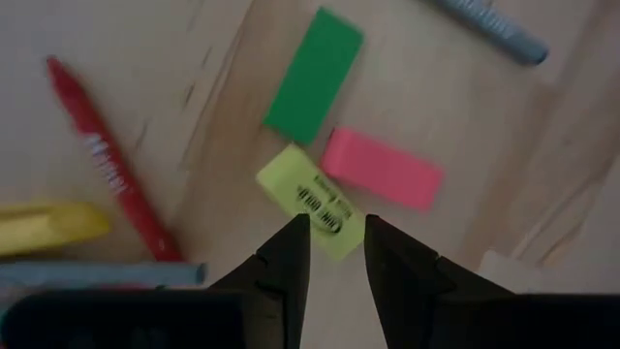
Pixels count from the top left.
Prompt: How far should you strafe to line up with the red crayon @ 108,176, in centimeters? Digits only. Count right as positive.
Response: -8.3

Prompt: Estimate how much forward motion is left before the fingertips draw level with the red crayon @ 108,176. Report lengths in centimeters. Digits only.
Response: 0.7

